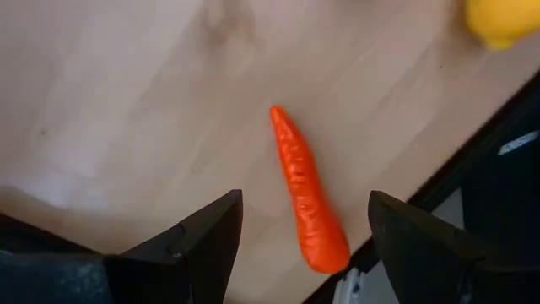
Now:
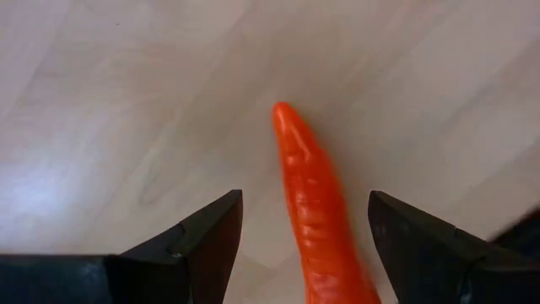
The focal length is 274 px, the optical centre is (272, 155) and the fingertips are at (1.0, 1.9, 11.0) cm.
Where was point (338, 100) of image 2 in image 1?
[309, 101]
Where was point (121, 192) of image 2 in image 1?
[180, 165]
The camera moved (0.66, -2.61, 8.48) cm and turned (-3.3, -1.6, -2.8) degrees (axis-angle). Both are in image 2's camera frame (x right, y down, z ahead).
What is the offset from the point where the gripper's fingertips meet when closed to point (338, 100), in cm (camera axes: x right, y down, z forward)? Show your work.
Match in image 1: (309, 101)
Lens distortion: small
Without the rotation = (309, 101) rotated by (3.3, 1.6, 2.8) degrees = (320, 86)
Shift in x = 320 − 338 = -18 px
Pixels from centre = 320 − 272 = 48 px
Depth = (focal length × move right − pixels from centre × move ahead) ÷ shift = (274 × 0.66 − 48 × 8.48) ÷ (-18) = (180.84 − 407.04) ÷ (-18) = -226.2 ÷ (-18) = 12.6 cm
Right of the camera = (x − centre x) × depth ÷ focal length = (338 − 272) × 12.6 ÷ 274 = 3.0 cm
Down from the camera = (y − centre y) × depth ÷ focal length = (100 − 155) × 12.6 ÷ 274 = -2.5 cm
Offset = (right, down, depth) − fingertips = (3.0, -2.5, 12.6) − (1.0, 1.9, 11.0) = (2.0, -4.4, 1.6) cm
Between the fingers? no
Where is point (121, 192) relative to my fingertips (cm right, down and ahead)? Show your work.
Match in image 1: (180, 165)
Lens distortion: small
Without the rotation = (180, 165) rotated by (3.3, 1.6, 2.8) degrees = (188, 145)
Shift in x = 188 − 121 = 67 px
Pixels from centre = 188 − 272 = -84 px
Depth = (focal length × move right − pixels from centre × move ahead) ÷ shift = (274 × 0.66 − (-84) × 8.48) ÷ 67 = (180.84 − (-712.32)) ÷ 67 = 893.16 ÷ 67 = 13.3 cm
Right of the camera = (x − centre x) × depth ÷ focal length = (121 − 272) × 13.3 ÷ 274 = -7.3 cm
Down from the camera = (y − centre y) × depth ÷ focal length = (192 − 155) × 13.3 ÷ 274 = 1.8 cm
Offset = (right, down, depth) − fingertips = (-7.3, 1.8, 13.3) − (1.0, 1.9, 11.0) = (-8.3, -0.1, 2.3) cm
Between the fingers? no
